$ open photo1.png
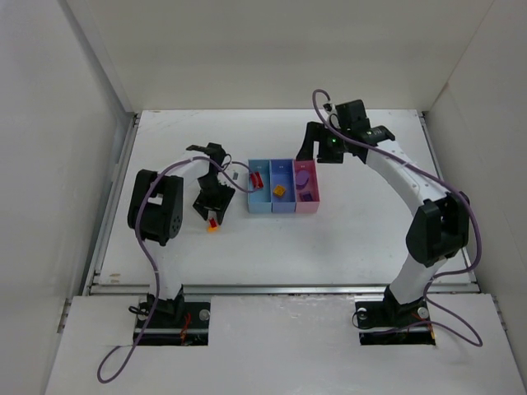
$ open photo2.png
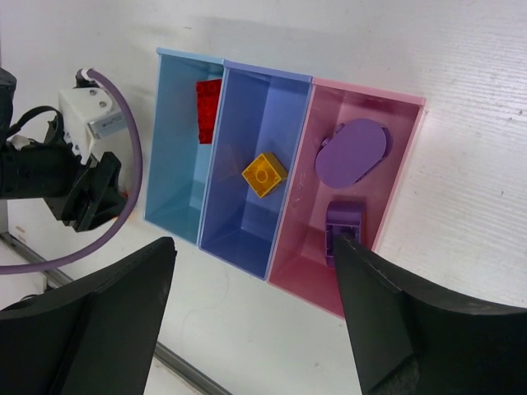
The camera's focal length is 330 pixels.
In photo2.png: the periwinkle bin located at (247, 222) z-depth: 0.355 meters
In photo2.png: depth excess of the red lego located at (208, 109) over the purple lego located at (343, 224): 0.048 meters
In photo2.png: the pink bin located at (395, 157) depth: 0.271 meters
